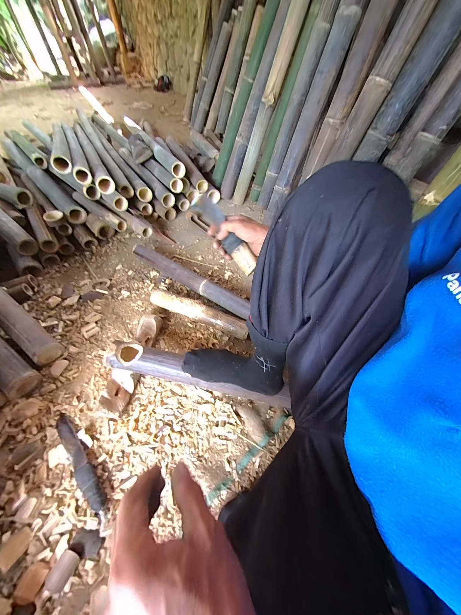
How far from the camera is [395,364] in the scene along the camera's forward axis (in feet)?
0.756

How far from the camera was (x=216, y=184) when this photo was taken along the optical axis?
117.8 cm

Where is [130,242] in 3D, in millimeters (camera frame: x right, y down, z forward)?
(-449, -292, 970)

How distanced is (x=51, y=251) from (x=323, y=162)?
109.8 centimetres

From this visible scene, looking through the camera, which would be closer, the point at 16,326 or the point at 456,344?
the point at 456,344

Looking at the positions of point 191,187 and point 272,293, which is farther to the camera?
point 191,187

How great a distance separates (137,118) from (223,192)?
160.9 cm

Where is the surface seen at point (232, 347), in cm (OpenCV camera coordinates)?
(0.6, 12.5, 68.0)

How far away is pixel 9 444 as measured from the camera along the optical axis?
0.517 meters

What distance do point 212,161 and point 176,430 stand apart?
1329 mm

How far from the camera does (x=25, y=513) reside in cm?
44.4

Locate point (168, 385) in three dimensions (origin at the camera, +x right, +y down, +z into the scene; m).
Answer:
(-0.175, 0.221, 0.611)

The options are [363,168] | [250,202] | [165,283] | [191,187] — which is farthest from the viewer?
[250,202]

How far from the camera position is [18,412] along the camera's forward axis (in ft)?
1.801

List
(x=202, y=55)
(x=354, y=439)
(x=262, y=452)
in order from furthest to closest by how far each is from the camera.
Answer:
(x=202, y=55)
(x=262, y=452)
(x=354, y=439)

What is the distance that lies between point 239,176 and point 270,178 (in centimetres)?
15.0

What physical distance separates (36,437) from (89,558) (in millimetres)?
284

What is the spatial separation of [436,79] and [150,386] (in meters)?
1.116

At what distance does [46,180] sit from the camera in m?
1.027

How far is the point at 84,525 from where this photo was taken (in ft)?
1.444

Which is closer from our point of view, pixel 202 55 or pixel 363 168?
pixel 363 168

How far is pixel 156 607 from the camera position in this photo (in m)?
0.133

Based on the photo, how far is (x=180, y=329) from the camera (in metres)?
0.719
